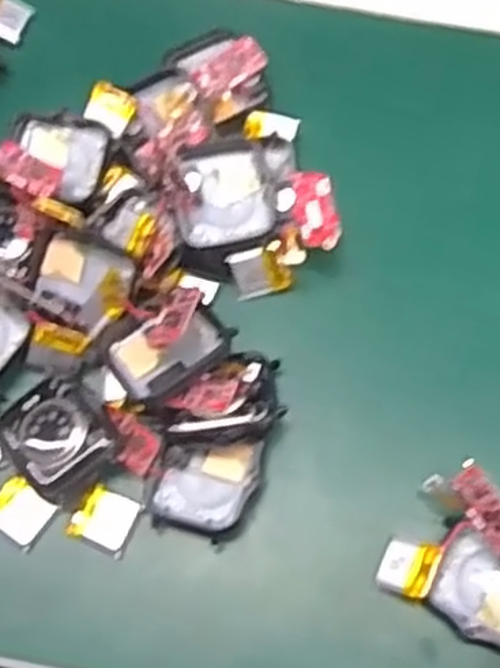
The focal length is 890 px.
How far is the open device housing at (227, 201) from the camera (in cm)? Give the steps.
Opposite edges: (229, 139), (229, 246)
Real size: about 4.2 cm
Size in the image = 246 - 139 = 107 px
Distance = focal length * real size / size in the image = 890 * 4.2 / 107 = 34.9 cm
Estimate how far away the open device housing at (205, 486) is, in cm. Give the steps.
Opposite edges: (145, 492), (258, 492)
Real size: about 4.2 cm
Size in the image = 258 - 145 = 113 px
Distance = focal length * real size / size in the image = 890 * 4.2 / 113 = 33.1 cm
